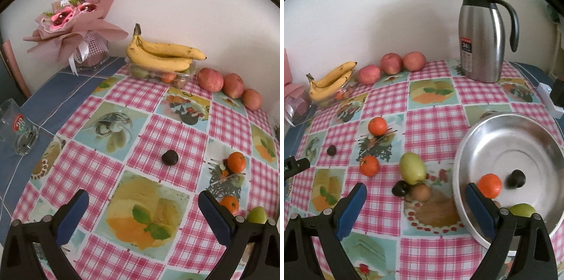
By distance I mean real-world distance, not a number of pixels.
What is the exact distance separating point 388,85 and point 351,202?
1.187 ft

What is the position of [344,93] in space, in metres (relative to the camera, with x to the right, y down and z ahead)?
(-0.262, -0.160, 0.368)

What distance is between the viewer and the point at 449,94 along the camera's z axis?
0.974 ft

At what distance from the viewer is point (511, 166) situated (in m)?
0.19

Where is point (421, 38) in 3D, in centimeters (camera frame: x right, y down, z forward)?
(-0.1, -34.2, 34.9)

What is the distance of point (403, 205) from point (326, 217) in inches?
5.69

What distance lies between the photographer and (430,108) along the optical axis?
285 millimetres

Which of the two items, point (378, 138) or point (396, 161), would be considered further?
point (378, 138)

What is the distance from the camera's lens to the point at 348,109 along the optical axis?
34.4 centimetres

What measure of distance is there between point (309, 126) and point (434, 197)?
498 millimetres

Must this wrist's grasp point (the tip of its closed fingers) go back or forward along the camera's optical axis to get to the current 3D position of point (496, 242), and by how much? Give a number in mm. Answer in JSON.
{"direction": "back", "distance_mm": 81}

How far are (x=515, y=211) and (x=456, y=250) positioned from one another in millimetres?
100

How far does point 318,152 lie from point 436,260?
37.3 cm

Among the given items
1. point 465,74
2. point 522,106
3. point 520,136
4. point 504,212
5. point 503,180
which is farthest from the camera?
point 465,74

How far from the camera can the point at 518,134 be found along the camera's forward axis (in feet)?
0.69

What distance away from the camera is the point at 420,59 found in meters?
0.36

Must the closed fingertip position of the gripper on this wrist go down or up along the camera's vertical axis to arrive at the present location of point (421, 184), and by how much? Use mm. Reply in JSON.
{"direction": "down", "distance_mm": 20}

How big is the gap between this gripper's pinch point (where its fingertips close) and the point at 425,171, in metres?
0.06

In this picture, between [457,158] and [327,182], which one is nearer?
[457,158]

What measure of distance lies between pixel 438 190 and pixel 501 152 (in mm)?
131

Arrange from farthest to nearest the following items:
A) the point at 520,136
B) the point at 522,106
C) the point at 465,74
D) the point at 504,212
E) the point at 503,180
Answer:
the point at 465,74
the point at 522,106
the point at 520,136
the point at 503,180
the point at 504,212

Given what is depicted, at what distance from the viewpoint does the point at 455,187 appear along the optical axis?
0.521 ft

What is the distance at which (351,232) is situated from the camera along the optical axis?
0.16 metres

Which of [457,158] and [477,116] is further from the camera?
[477,116]

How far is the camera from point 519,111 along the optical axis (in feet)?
0.80

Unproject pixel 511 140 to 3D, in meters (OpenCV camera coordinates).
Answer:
(0.165, -0.002, 0.211)

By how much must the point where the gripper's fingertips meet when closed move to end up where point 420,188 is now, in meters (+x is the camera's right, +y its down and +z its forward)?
(0.003, 0.024, 0.051)
